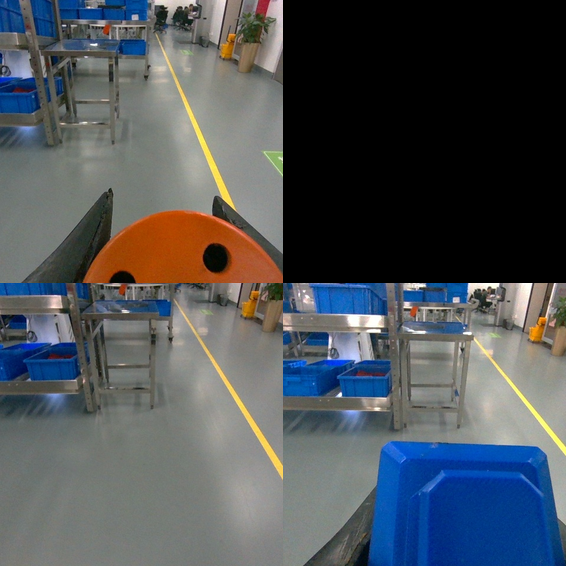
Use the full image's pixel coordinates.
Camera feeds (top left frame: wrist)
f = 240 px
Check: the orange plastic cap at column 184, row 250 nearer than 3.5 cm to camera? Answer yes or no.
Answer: No
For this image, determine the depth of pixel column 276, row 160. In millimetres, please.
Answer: 1977 mm
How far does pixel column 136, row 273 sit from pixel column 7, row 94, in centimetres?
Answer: 191.6 cm
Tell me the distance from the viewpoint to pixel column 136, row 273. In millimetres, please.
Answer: 59 mm
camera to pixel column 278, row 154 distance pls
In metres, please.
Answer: 2.053 m
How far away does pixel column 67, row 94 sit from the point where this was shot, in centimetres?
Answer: 238.2 cm
